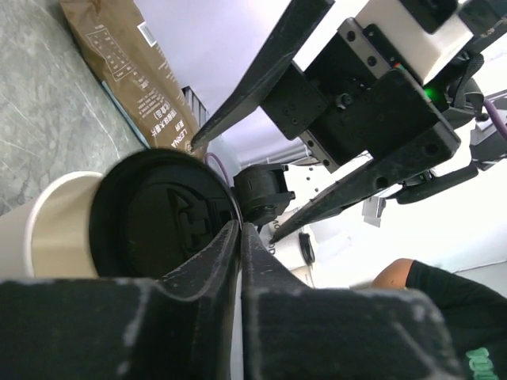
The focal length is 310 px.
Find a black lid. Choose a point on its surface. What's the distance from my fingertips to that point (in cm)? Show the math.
Where the fingertips would meet: pixel (240, 228), depth ~ 14.9 cm
Black lid: pixel (161, 206), depth ~ 17.6 cm
Ahead = object depth - fingertip depth = 17.6 - 14.9 = 2.7 cm
Right of the fingertips ~ -4.6 cm
Down from the fingertips ~ -1.0 cm
Straight-line distance = sqrt(ahead**2 + right**2 + down**2) = sqrt(2.7**2 + (-4.6)**2 + (-1.0)**2) = 5.4 cm
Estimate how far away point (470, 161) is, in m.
0.455
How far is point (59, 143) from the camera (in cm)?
28.7
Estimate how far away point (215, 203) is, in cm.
16.8
